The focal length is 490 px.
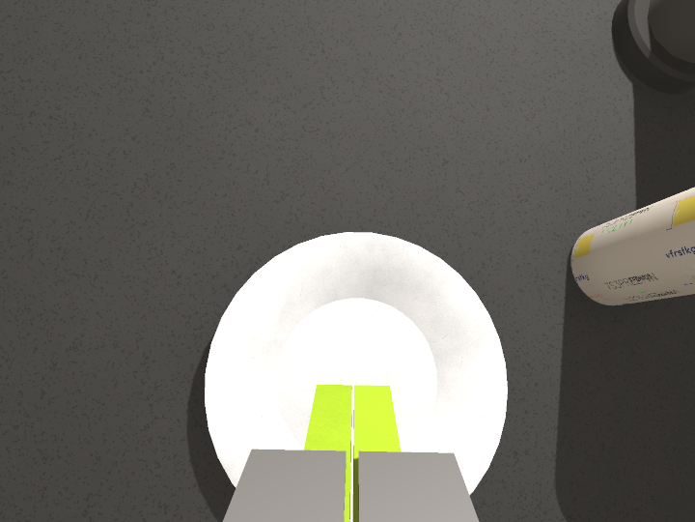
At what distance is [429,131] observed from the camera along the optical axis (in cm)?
32.8

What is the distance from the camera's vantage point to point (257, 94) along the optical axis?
314mm

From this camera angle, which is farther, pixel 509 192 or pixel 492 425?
pixel 509 192

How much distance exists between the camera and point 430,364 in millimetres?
294

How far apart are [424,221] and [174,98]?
173 mm

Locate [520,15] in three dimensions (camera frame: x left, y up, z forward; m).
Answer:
(-0.125, 0.177, 0.358)

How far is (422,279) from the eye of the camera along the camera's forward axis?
293mm

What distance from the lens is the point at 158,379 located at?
0.273m

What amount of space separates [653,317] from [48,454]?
37.2 cm

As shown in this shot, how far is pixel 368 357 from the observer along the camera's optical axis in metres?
0.289

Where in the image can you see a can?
[639, 254]

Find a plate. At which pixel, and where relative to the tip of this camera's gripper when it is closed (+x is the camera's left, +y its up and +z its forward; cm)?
(358, 338), offset (-0.5, 0.2, 14.0)

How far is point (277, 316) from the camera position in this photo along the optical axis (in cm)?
28.0

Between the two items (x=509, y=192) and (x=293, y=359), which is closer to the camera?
(x=293, y=359)

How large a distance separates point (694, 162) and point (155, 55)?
37.8 centimetres

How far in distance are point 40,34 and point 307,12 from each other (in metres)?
0.165

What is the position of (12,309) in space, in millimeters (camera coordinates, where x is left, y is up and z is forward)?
(182, -26, 268)

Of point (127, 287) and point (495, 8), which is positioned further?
point (495, 8)

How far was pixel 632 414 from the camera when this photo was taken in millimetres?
313
